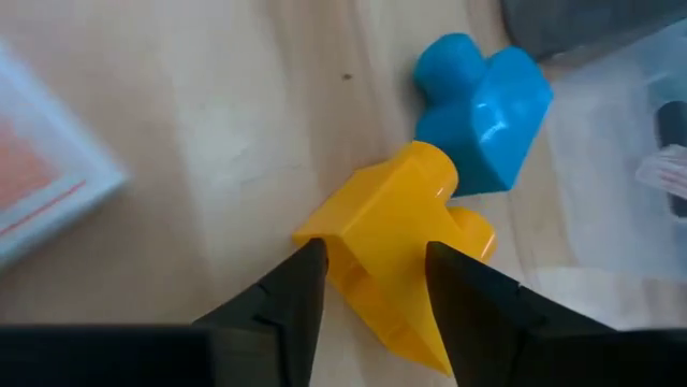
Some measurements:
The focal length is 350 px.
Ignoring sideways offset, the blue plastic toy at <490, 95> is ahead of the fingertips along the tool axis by 1.8 inches.
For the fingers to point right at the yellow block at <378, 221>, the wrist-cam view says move up.
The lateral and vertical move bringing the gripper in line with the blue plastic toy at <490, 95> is 1.9 inches right and 1.7 inches up.
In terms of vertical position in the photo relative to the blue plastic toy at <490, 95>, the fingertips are further down.
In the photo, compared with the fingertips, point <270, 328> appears lower.
